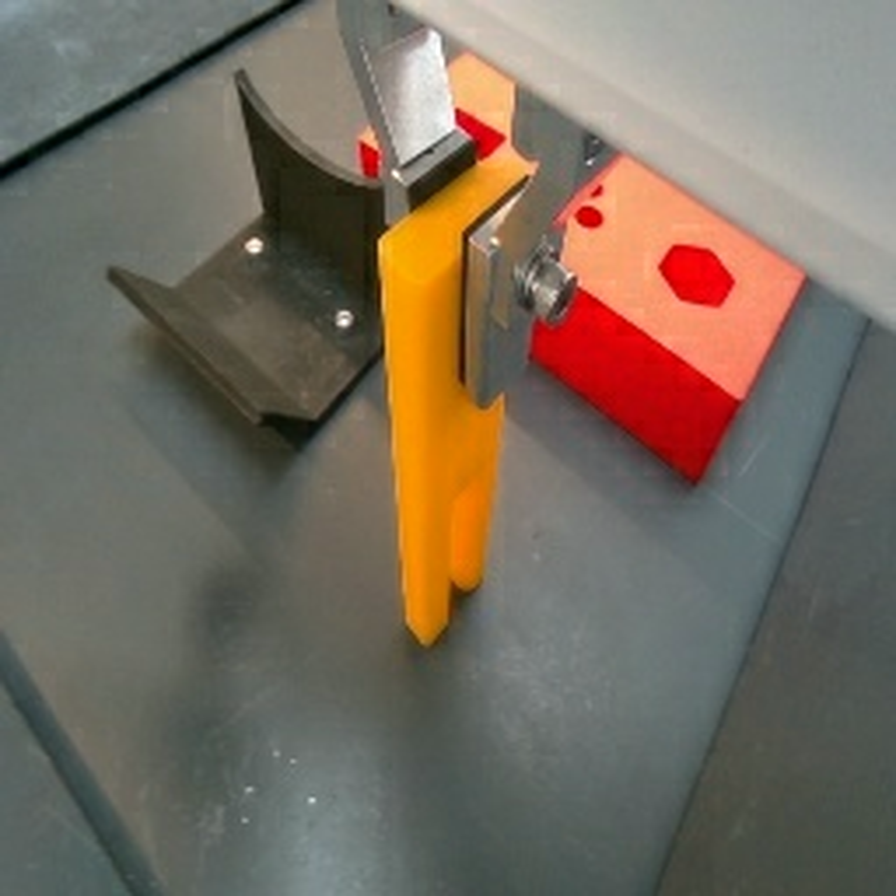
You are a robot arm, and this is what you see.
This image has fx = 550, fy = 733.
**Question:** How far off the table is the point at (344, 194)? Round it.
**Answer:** Measured up from the table, the point at (344, 194) is at 5 centimeters.

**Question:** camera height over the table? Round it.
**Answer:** The lens's height over the table is 23 centimeters.

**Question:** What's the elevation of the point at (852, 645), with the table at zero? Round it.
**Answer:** The point at (852, 645) is 4 centimeters above the table.

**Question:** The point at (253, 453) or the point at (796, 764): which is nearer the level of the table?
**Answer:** The one that's lower is the point at (253, 453).

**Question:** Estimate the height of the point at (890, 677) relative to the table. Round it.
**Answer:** The point at (890, 677) is 5 centimeters above the table.

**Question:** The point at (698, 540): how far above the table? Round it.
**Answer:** Measured up from the table, the point at (698, 540) is at 0 centimeters.

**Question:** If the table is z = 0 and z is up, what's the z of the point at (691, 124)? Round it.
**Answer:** Measured up from the table, the point at (691, 124) is at 19 centimeters.

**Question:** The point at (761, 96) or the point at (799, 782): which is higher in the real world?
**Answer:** The one that's higher is the point at (761, 96).

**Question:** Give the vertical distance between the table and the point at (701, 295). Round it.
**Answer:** Relative to the table, the height of the point at (701, 295) is 3 centimeters.

